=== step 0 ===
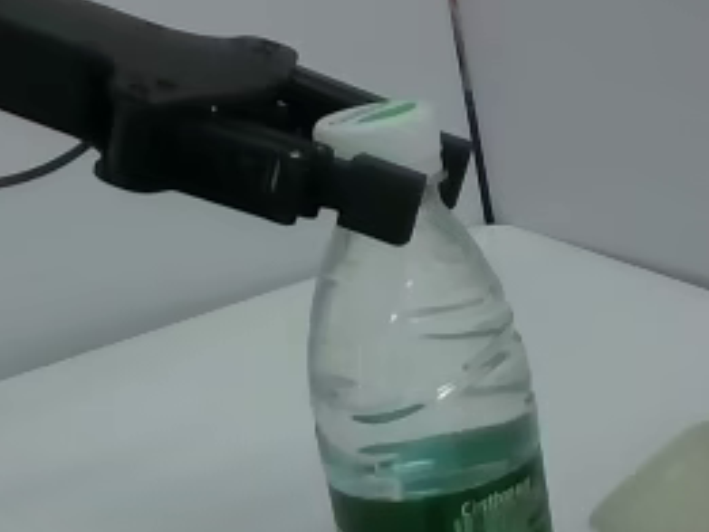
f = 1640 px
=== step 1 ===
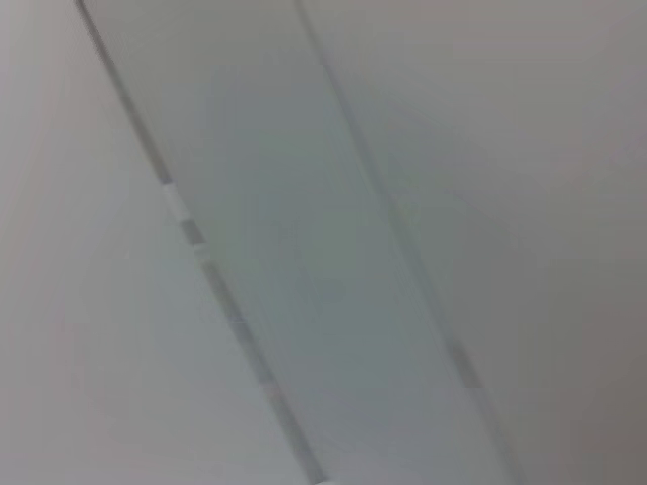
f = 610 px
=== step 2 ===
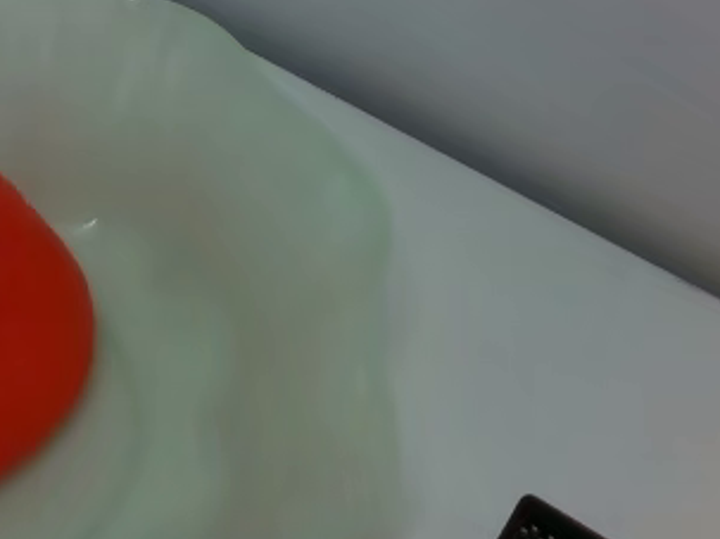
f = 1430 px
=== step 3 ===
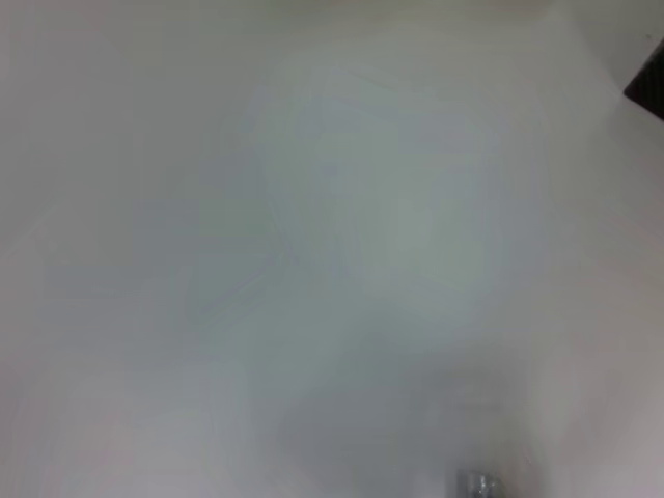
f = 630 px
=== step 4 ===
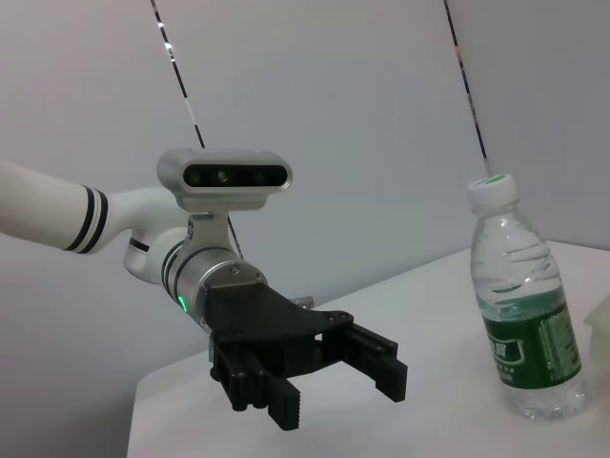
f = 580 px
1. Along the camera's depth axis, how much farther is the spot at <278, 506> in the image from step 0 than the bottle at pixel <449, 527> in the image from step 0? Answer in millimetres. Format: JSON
{"answer_mm": 229}
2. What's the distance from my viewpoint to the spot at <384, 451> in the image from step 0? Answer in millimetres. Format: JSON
{"answer_mm": 425}
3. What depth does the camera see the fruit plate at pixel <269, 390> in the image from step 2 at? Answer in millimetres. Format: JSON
{"answer_mm": 366}
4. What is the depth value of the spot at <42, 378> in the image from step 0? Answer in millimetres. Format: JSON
{"answer_mm": 870}
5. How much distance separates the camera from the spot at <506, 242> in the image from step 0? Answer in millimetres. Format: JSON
{"answer_mm": 938}
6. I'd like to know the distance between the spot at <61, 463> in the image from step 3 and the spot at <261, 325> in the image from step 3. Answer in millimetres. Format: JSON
{"answer_mm": 79}
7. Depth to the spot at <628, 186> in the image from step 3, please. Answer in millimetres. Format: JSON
{"answer_mm": 214}
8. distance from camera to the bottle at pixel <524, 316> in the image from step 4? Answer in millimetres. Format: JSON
{"answer_mm": 406}
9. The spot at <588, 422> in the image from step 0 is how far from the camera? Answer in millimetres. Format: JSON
{"answer_mm": 679}
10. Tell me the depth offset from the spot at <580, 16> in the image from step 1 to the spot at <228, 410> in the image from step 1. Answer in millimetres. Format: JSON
{"answer_mm": 525}
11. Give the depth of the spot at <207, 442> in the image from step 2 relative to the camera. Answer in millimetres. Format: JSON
{"answer_mm": 363}
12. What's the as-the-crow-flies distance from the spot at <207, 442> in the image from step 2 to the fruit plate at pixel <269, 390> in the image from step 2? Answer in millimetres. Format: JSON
{"answer_mm": 20}
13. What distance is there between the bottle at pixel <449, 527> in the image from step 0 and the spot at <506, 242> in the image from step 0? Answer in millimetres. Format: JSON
{"answer_mm": 520}
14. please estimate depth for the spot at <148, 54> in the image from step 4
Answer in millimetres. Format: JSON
{"answer_mm": 792}
